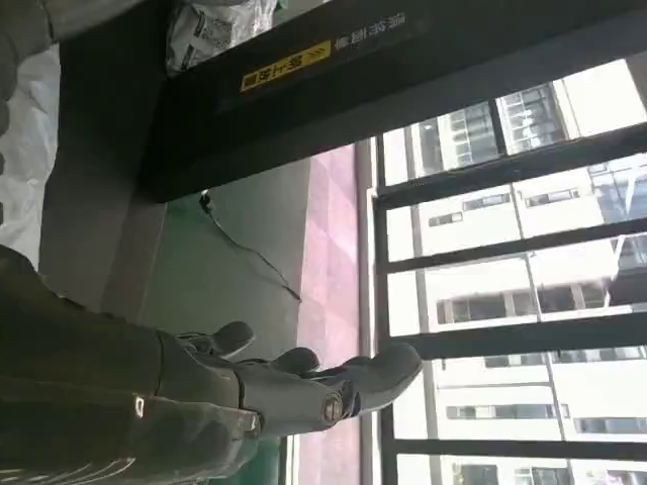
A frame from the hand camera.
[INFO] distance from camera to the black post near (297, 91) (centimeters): 34
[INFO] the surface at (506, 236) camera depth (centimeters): 268
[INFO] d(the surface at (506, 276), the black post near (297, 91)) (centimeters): 253
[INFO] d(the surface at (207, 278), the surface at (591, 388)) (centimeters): 234
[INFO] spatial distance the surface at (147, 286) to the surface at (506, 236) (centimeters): 261
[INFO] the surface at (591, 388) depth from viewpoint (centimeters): 220
